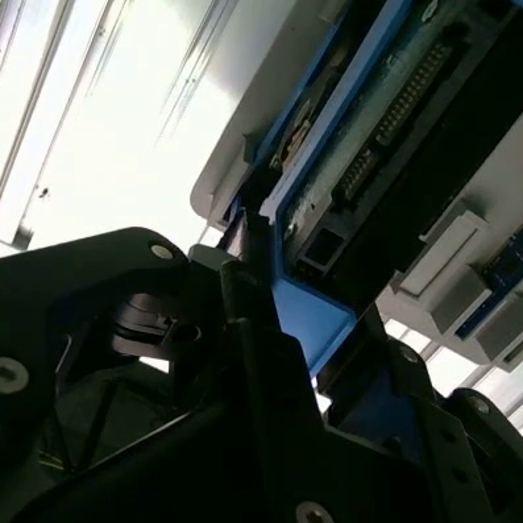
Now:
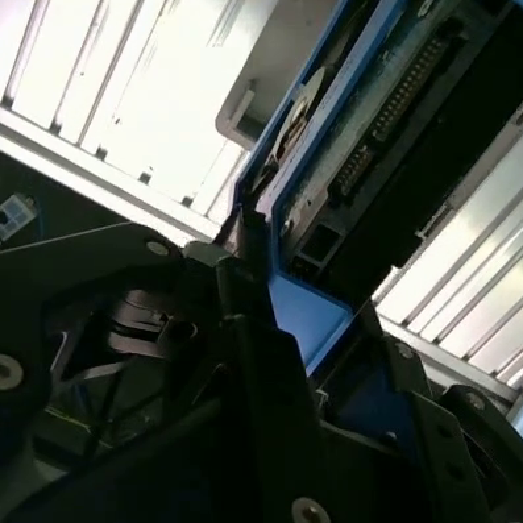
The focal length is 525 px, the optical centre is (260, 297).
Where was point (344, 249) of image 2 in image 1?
moved
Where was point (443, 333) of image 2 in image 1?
hidden
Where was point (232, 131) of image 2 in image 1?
[217, 212]
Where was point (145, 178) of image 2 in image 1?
hidden
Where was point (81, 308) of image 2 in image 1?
on the gripper
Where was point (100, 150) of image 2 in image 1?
[21, 234]
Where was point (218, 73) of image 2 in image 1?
[193, 124]
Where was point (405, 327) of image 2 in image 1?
hidden
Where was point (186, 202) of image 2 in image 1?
hidden
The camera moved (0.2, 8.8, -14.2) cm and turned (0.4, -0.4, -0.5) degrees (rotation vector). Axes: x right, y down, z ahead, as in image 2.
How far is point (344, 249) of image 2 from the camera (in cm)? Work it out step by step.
Match in image 1: it moved, so can't triangulate
Depth by eye: about 11.5 cm
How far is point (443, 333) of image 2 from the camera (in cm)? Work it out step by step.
Match in image 1: hidden, so can't triangulate
Depth by eye: about 51.7 cm
